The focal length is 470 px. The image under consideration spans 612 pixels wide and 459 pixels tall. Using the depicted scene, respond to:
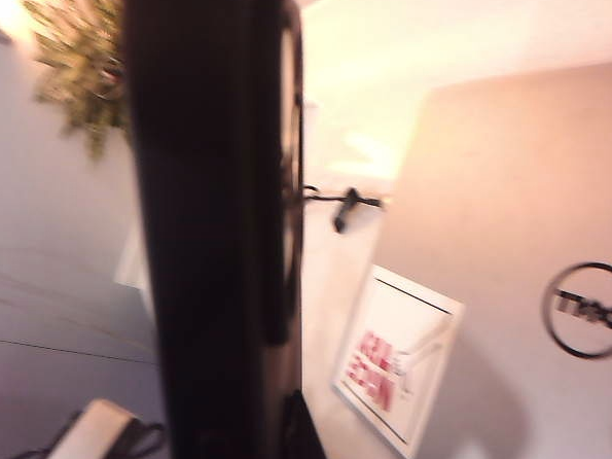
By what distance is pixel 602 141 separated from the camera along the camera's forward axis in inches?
8.24

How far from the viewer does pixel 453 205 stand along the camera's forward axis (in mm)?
280

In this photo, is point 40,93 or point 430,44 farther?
point 40,93

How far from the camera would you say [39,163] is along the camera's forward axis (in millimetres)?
1022

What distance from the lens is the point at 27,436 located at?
1.109m

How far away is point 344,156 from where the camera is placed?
18.10 inches

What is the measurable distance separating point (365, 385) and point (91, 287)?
3.223ft

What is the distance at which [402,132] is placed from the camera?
1.262 ft

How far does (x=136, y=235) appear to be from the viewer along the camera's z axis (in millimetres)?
1132

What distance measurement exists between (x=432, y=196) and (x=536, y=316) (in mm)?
108

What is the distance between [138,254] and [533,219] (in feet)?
3.487

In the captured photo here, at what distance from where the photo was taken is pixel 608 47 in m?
0.242

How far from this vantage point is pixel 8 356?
1.065 meters

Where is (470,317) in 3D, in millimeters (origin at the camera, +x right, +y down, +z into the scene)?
(87, 46, 246)

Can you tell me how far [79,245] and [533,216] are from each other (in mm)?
1067

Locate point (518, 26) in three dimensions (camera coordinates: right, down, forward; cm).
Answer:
(13.9, -13.2, 30.4)

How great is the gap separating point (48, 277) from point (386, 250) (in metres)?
0.986

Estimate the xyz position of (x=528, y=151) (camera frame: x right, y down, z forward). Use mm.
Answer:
(116, -41, 243)

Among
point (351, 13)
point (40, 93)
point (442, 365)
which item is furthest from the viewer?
point (40, 93)

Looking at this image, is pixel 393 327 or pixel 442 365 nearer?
pixel 442 365

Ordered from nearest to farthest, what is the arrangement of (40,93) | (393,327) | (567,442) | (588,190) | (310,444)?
(310,444) < (567,442) < (588,190) < (393,327) < (40,93)

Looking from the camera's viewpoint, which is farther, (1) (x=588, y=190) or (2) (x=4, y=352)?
(2) (x=4, y=352)

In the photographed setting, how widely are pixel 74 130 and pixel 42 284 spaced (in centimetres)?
35.3
